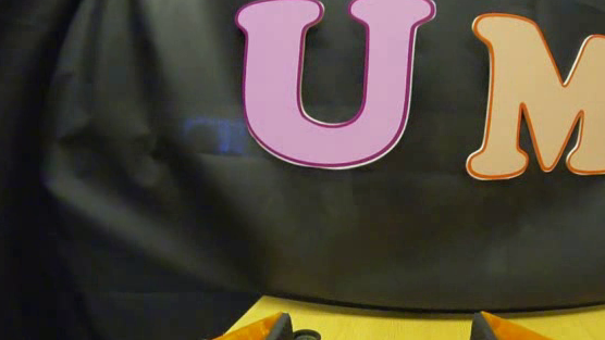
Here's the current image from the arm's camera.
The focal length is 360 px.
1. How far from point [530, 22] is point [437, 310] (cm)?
61.9 cm.
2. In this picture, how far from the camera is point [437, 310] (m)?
0.591 m.
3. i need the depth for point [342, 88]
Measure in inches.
20.0 in.
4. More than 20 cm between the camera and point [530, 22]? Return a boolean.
True
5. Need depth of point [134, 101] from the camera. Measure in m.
0.582 m.
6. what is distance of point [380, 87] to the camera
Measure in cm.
49.0 cm.
